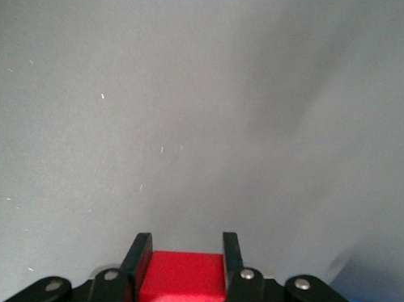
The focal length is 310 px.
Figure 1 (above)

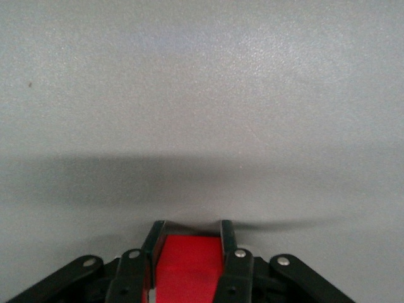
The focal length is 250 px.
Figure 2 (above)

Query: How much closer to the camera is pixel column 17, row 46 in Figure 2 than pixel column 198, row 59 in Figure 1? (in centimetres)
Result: 11.7 cm
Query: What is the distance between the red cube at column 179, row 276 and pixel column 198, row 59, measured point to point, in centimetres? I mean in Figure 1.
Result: 17.9 cm
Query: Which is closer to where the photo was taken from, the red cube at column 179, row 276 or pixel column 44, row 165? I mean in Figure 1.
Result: the red cube at column 179, row 276
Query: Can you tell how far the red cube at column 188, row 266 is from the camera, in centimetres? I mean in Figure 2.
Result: 12.5 cm
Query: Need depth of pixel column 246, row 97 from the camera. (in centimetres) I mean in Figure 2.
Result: 14.8 cm
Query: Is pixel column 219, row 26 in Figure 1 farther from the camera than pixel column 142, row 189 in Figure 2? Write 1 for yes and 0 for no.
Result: 1
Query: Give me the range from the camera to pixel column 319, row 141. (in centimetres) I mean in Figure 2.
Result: 15.2 cm
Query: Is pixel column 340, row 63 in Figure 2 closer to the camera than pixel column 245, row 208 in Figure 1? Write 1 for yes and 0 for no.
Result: 1
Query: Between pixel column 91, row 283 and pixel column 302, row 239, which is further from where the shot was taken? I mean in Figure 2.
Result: pixel column 302, row 239
